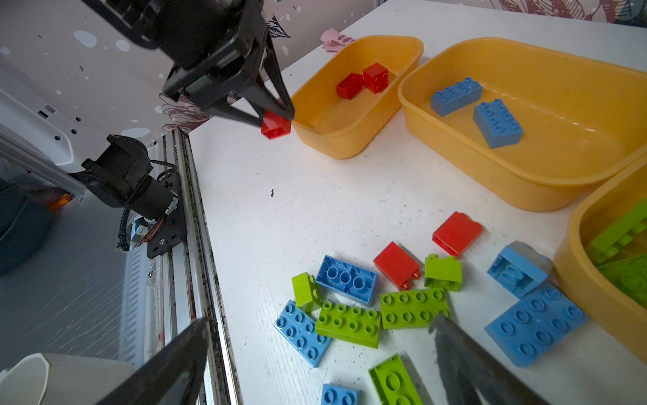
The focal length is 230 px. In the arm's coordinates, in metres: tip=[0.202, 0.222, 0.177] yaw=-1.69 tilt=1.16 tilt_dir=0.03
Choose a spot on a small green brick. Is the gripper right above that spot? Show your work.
Small green brick: pixel (351, 324)
Where the gripper would land: (373, 362)
Error right in the picture ≈ -0.014 m
Error up in the picture ≈ 0.028 m
Picture right, in the arm's axes = (cos(yaw), sin(yaw)) = (cos(-1.69), sin(-1.69)) = (-0.119, -0.993)
Picture up, in the arm's axes = (-sin(yaw), cos(yaw)) = (0.993, -0.119)
Move = error right × picture right + error up × picture up = -0.014 × (-0.119, -0.993) + 0.028 × (0.993, -0.119) = (0.029, 0.011) m
New position = tip + move = (0.202, 0.222) + (0.029, 0.011) = (0.231, 0.233) m
Distance to move = √(0.029² + 0.011²) = 0.031 m
Lined up (within 0.02 m)? 0.031 ≥ 0.02, so no
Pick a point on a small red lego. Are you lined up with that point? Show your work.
Small red lego: pixel (459, 231)
Where the gripper would land: (373, 362)
Error right in the picture ≈ 0.110 m
Error up in the picture ≈ 0.105 m
Picture right, in the arm's axes = (cos(yaw), sin(yaw)) = (cos(-1.69), sin(-1.69)) = (-0.119, -0.993)
Picture up, in the arm's axes = (-sin(yaw), cos(yaw)) = (0.993, -0.119)
Move = error right × picture right + error up × picture up = 0.110 × (-0.119, -0.993) + 0.105 × (0.993, -0.119) = (0.091, -0.122) m
New position = tip + move = (0.202, 0.222) + (0.091, -0.122) = (0.293, 0.100) m
Distance to move = √(0.091² + (-0.122)²) = 0.152 m
Lined up (within 0.02 m)? 0.152 ≥ 0.02, so no
